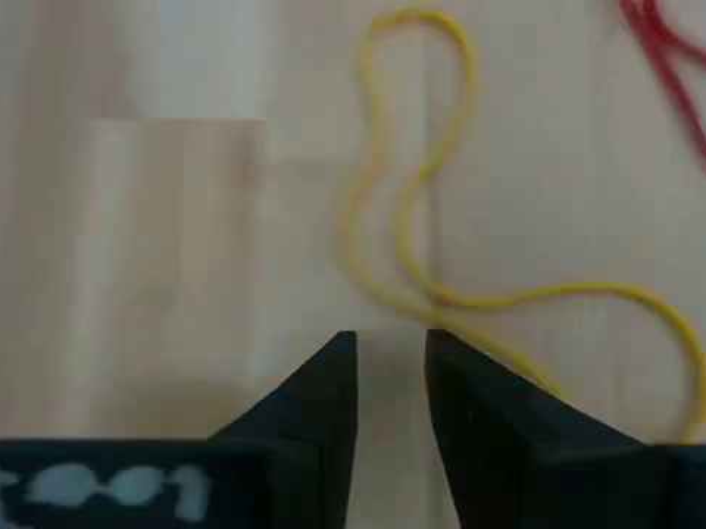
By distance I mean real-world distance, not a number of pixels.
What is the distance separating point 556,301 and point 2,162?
147 mm

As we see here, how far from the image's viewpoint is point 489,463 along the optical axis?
7.0 cm

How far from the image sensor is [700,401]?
0.108 meters

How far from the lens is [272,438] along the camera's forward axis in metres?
0.060

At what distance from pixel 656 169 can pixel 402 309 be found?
0.242 feet

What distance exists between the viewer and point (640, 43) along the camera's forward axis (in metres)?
0.127

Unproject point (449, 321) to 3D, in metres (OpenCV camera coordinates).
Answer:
(0.023, 0.013, 0.114)

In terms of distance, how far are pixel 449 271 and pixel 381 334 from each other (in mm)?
22

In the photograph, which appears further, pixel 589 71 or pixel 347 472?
pixel 589 71

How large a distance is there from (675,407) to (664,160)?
2.38 inches

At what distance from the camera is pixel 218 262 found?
0.387 ft

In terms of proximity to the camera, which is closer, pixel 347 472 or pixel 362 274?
pixel 347 472

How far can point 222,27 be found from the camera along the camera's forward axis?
131 mm

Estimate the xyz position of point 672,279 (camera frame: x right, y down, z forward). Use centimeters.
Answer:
(7.7, 0.4, 11.4)

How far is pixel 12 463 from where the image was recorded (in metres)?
0.034

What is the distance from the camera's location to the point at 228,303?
0.116 metres

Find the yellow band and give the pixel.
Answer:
(469, 301)

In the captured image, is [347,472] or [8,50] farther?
[8,50]
